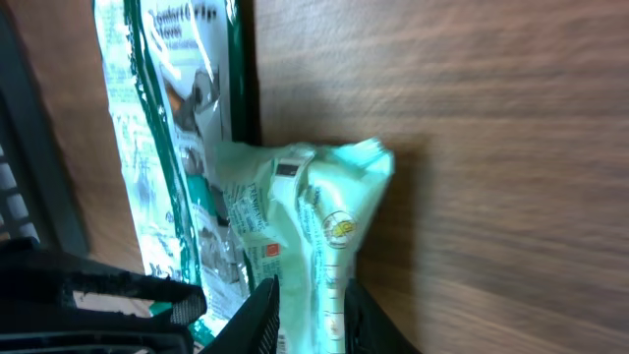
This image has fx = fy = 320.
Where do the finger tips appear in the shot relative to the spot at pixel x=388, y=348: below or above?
above
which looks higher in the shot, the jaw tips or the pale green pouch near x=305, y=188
the pale green pouch near x=305, y=188
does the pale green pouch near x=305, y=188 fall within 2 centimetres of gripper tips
no
